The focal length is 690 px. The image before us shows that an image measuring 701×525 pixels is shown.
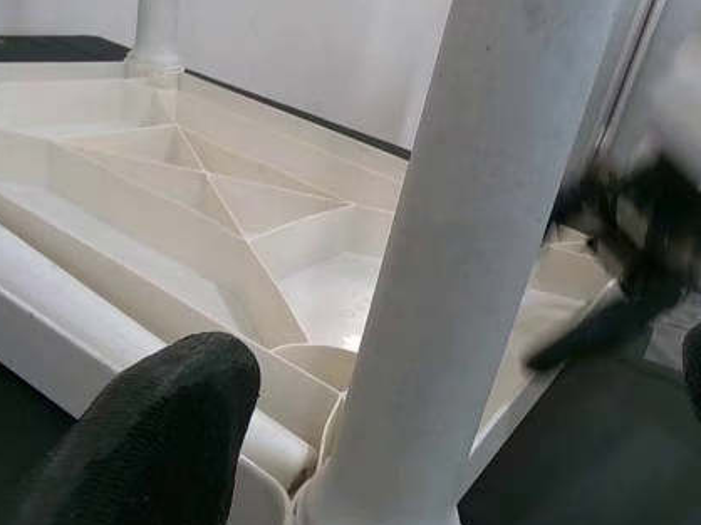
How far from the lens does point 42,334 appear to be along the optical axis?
0.835 feet

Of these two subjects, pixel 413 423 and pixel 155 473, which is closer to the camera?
pixel 155 473

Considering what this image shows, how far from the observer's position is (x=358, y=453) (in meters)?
0.180

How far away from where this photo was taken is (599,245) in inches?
12.46

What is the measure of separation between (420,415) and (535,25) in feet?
0.311

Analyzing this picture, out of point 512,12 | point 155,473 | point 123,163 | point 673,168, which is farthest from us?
point 123,163

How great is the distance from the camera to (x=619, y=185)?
296 mm

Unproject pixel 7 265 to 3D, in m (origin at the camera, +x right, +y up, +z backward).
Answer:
(-0.130, -0.001, -0.277)

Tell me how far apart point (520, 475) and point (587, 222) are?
122 mm

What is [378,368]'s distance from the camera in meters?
0.172

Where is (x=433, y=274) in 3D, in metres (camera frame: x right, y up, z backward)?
(0.020, -0.003, -0.159)

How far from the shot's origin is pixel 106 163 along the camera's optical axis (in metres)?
0.399

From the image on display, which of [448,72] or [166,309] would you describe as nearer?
[448,72]

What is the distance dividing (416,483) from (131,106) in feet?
1.468

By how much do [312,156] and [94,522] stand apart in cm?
47.3

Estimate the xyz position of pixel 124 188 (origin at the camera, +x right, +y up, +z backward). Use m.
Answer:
(-0.121, 0.040, -0.387)

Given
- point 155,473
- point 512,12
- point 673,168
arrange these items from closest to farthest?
point 155,473 → point 512,12 → point 673,168

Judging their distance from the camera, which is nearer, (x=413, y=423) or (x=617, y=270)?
(x=413, y=423)

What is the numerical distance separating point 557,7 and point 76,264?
23.8 centimetres

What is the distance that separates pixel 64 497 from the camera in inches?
2.52

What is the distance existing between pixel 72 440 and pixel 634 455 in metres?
0.320

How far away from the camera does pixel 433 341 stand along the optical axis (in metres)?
0.163

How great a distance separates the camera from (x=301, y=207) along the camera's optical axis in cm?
44.3
